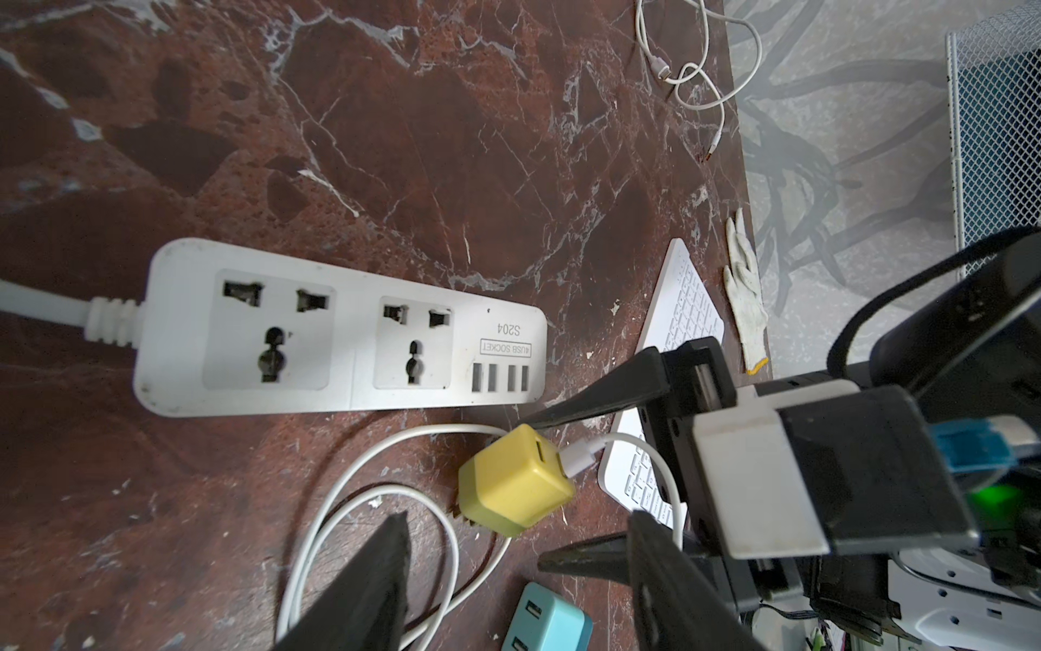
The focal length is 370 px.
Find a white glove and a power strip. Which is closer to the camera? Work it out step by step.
White glove: pixel (743, 272), depth: about 48.9 cm
Power strip: pixel (269, 333), depth: about 11.9 cm
Depths: 11.9 < 48.9
Answer: power strip
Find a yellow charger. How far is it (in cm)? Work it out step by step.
Position in the image: (515, 484)
Edge pixels: (464, 515), (558, 453)
Span in pixels = sqrt((558 - 464)^2 + (515 - 453)^2) = 113 px
Real span: about 5.3 cm
Depth = focal length * real span / span in pixels = 370 * 5.3 / 113 = 17.4 cm
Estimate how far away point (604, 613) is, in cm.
27.8
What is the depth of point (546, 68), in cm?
25.7
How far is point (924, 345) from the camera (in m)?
0.135
